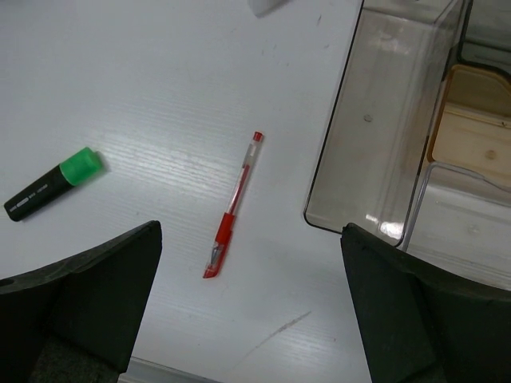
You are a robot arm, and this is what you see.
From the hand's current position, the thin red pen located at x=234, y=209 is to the left.
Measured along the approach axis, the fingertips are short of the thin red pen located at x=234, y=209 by 10.0 cm.
